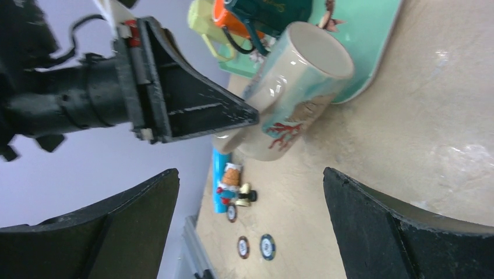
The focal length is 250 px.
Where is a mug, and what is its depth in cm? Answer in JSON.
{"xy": [297, 88], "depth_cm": 22.4}
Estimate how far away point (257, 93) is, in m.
0.242
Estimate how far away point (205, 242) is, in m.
0.615
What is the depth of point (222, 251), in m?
0.532
